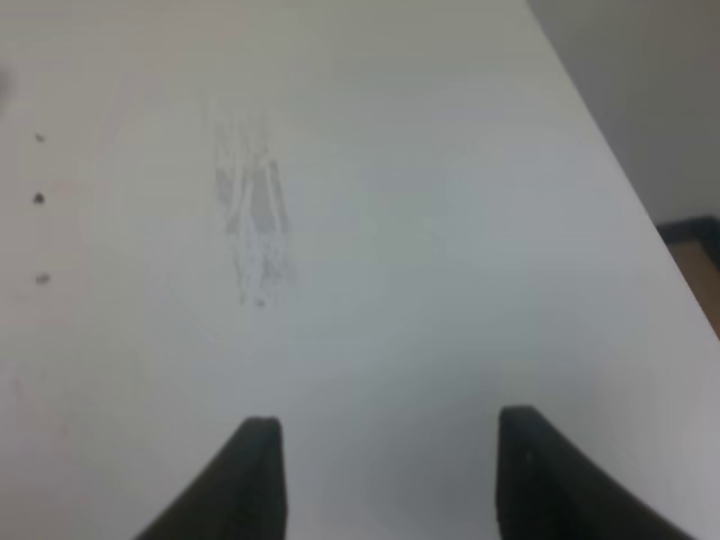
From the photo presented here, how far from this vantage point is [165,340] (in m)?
0.413

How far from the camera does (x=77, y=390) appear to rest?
395 millimetres

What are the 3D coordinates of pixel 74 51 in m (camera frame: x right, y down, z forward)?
(-0.231, -0.177, 0.556)

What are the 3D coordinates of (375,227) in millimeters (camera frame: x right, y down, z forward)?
(8, -29, 462)

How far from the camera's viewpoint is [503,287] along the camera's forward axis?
43.7cm

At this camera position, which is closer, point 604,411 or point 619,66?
point 604,411

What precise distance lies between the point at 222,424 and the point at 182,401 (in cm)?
2.8

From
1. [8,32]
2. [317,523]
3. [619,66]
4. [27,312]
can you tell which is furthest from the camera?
[619,66]

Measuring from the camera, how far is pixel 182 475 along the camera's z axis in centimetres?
36.7

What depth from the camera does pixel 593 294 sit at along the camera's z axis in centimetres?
43.5

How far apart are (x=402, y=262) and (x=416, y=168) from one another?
0.274 ft

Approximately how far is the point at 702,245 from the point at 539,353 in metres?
0.950

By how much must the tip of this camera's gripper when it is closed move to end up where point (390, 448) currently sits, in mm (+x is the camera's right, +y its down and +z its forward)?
(13, 67, 257)

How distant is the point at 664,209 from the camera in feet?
3.657

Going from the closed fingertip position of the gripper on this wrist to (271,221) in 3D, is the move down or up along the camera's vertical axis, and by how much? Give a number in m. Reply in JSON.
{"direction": "up", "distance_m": 0.064}

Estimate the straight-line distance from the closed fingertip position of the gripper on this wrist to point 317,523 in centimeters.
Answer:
25.6

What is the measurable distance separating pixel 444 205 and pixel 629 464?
1.223 ft

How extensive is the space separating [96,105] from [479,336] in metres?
0.336

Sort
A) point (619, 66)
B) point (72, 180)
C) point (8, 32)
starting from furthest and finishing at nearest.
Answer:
1. point (619, 66)
2. point (8, 32)
3. point (72, 180)

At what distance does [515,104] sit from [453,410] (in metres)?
0.259

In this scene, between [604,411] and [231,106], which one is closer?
[604,411]

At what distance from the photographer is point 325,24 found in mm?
579

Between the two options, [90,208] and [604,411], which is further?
[90,208]

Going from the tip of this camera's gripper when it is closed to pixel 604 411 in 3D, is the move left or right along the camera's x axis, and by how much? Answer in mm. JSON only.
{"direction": "right", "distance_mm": 134}

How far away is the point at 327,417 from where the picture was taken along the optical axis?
0.387 meters

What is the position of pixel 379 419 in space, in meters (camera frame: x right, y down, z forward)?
(0.010, 0.083, 0.386)

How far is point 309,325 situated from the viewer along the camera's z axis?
16.52 inches
